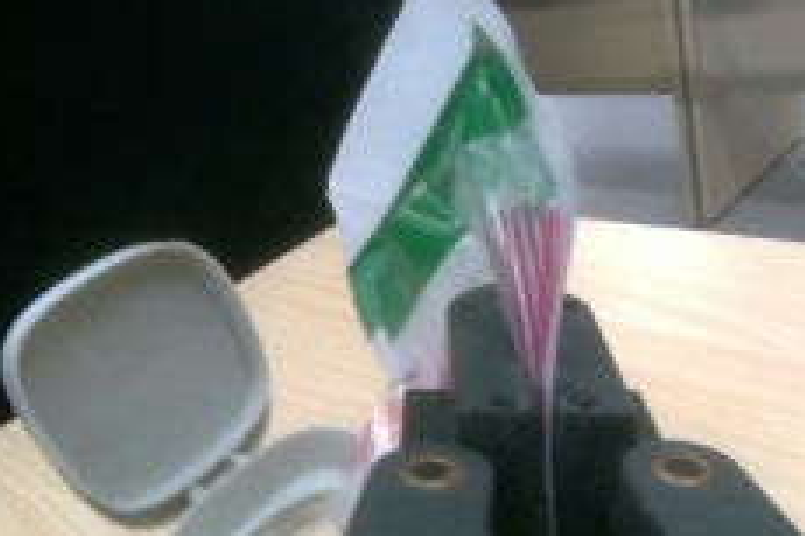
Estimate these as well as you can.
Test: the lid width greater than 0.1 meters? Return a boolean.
false

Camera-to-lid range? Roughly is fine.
0.24 meters

